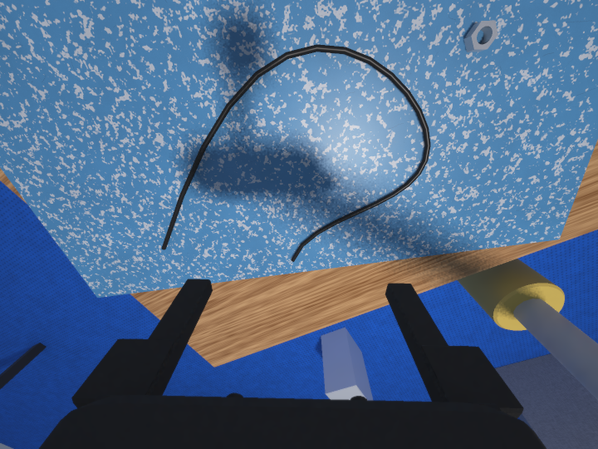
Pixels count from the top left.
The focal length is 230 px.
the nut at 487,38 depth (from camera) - 0.20 m.
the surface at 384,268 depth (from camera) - 0.31 m.
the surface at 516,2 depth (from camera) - 0.19 m.
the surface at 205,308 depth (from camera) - 0.36 m.
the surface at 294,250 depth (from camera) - 0.30 m.
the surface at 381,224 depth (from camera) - 0.28 m.
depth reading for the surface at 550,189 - 0.26 m.
